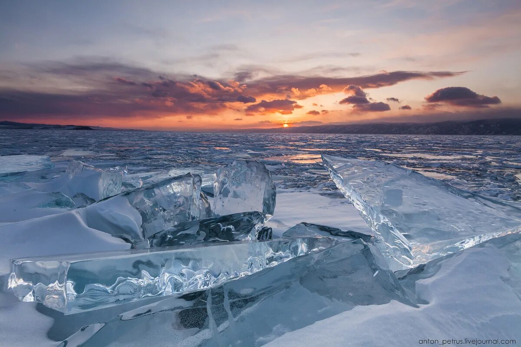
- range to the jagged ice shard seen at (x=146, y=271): 48 in
